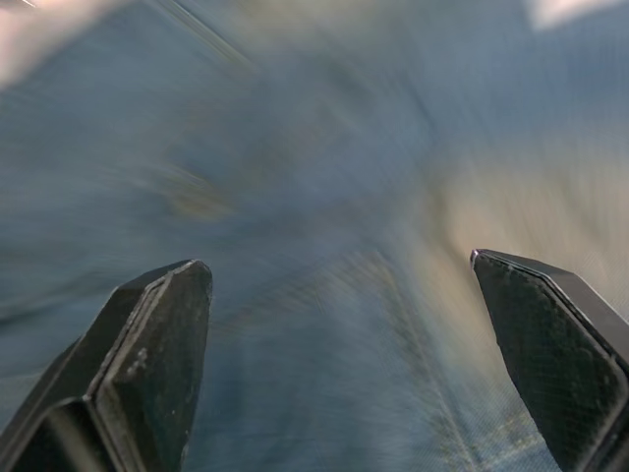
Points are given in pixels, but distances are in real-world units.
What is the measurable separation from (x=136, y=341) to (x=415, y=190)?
0.471 feet

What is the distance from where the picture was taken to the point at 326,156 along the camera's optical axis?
197 mm

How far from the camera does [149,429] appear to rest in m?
0.064

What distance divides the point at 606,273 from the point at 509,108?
8.7cm

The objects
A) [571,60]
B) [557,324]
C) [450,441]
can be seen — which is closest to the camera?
[557,324]

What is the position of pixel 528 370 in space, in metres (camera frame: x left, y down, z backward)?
(-0.046, 0.029, -0.080)

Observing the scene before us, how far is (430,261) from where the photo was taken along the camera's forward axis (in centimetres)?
16.4

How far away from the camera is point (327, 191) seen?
0.619 feet

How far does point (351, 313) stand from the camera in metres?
0.160

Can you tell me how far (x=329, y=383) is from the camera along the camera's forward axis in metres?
0.149

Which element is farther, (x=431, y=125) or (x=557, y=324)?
(x=431, y=125)

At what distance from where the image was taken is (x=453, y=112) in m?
0.191

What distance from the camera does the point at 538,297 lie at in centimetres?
7.4

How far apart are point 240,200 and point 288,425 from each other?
4.19 inches

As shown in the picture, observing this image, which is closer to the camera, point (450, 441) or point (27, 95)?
point (450, 441)

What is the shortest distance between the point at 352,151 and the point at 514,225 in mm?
82

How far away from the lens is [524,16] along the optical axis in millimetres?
205

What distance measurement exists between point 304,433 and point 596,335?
0.366 feet

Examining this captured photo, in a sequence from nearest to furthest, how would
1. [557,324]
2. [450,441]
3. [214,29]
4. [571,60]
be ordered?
[557,324]
[450,441]
[571,60]
[214,29]

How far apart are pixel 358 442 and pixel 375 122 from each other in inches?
5.72

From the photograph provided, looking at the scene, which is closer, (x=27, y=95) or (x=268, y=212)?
(x=268, y=212)

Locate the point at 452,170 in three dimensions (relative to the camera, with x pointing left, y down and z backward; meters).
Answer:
(-0.066, -0.029, -0.179)

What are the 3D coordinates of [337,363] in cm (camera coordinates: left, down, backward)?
(-1.0, 5.2, -15.2)
